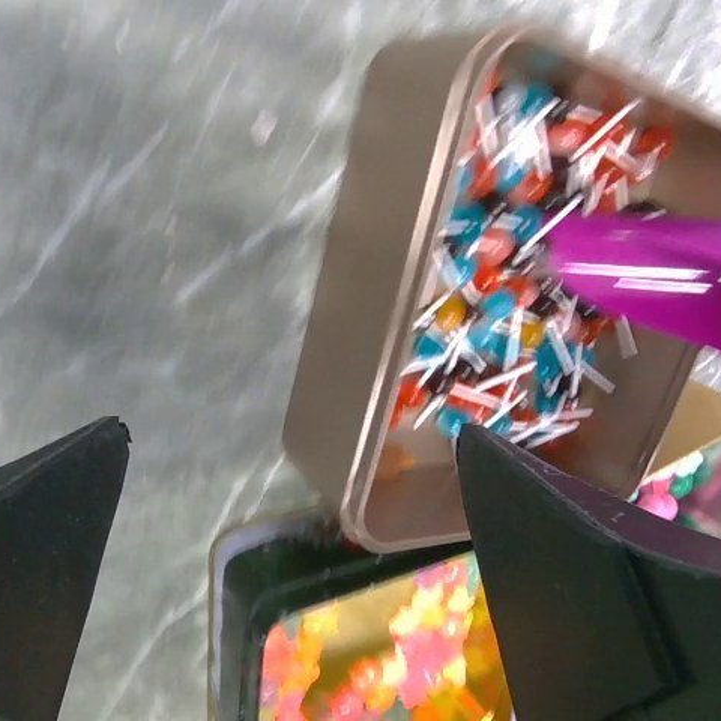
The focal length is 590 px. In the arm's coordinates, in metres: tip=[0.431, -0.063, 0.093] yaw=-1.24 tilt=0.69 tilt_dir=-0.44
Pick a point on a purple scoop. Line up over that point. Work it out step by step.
Purple scoop: at (712, 284)
Spot straight below the gripper: (187, 333)
Offset right in the image ≈ 0.196 m
Offset up in the image ≈ 0.012 m
Image right, in the arm's axes = (cos(yaw), sin(yaw)) = (cos(-1.24), sin(-1.24)) = (0.325, -0.946)
Image up, in the arm's axes = (-sin(yaw), cos(yaw)) = (0.946, 0.325)
Move = offset right × image right + offset up × image up = 0.196 × (0.325, -0.946) + 0.012 × (0.946, 0.325) = (0.075, -0.182) m
Goal = tip + move = (0.431, -0.063) + (0.075, -0.182) = (0.506, -0.245) m
Length of the move = √(0.075² + (-0.182)²) = 0.197 m
Lined up before the move (within 0.02 m)? 0.197 ≥ 0.02, so no
